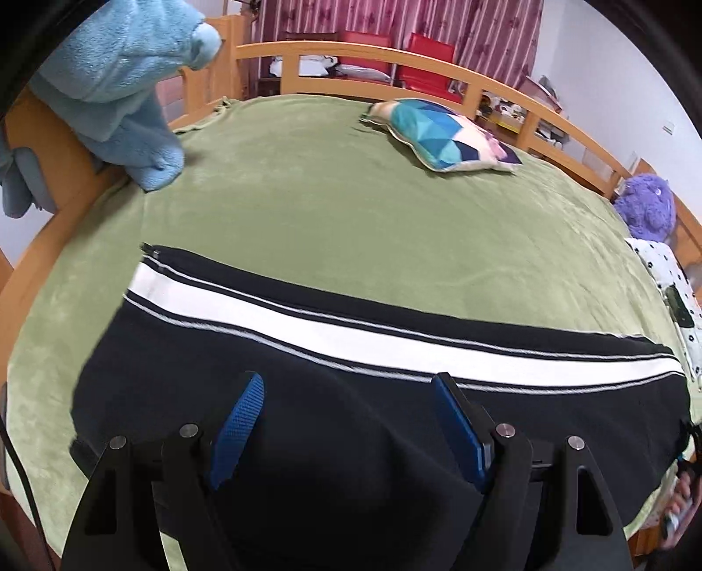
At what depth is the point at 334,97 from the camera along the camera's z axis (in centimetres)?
72.1

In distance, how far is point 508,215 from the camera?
0.430 metres

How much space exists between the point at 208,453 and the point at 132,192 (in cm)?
51.5

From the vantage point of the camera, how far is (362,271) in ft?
0.944

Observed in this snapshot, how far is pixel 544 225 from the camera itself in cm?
44.8

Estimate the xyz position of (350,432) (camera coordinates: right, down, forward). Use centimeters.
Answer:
(0.3, 8.3, 16.3)

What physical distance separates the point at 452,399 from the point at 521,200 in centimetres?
60.8

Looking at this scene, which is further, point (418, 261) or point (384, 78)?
point (384, 78)

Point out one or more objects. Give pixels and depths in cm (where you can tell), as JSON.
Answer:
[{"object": "green bedspread", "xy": [351, 211], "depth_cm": 35.4}, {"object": "blue plush toy", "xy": [127, 92]}, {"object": "wooden bed rail", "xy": [395, 57]}, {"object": "patterned cushion", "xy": [443, 136], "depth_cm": 45.4}, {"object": "purple plush", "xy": [650, 207]}]

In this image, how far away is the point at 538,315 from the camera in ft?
0.935

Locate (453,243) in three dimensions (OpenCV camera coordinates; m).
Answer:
(0.146, -0.083, 0.342)

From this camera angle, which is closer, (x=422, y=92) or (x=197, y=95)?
(x=197, y=95)

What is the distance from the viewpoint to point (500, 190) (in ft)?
1.631

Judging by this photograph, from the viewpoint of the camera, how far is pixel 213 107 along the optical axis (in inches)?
25.23

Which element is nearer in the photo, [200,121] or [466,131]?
[466,131]

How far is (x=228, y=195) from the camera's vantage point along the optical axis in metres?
0.355

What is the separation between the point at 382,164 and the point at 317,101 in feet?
1.582

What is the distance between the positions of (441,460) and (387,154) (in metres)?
0.551
